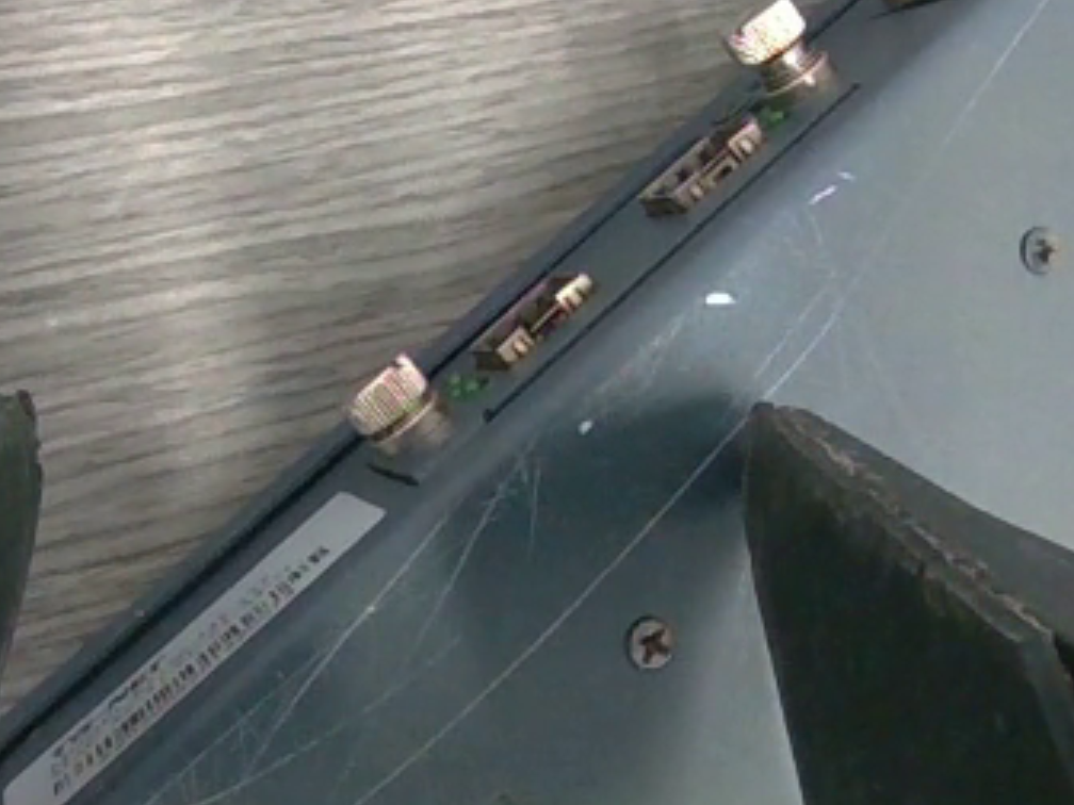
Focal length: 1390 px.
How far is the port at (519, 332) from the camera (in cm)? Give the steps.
True size ≈ 1.6 cm
Edge pixels: (480, 368), (582, 276)
Apparent size = √((582 − 480)² + (368 − 276)²) = 137 px
Distance = focal length × true size / apparent size = 1390 × 1.6 / 137 = 16.2 cm
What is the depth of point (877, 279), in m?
0.16
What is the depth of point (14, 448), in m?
0.14
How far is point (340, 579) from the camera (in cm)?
14.0
